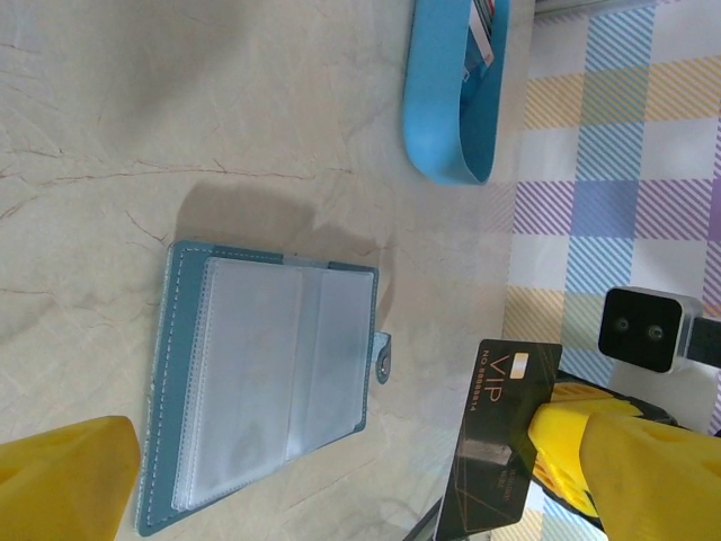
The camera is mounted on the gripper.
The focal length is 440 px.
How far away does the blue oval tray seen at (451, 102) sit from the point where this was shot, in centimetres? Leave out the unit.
27.7
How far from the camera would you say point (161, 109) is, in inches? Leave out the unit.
5.9
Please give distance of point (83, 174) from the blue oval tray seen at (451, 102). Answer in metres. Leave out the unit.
0.219
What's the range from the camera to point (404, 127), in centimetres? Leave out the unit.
29.7
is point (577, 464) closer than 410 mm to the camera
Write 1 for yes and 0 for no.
1
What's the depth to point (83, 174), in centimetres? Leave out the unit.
12.9
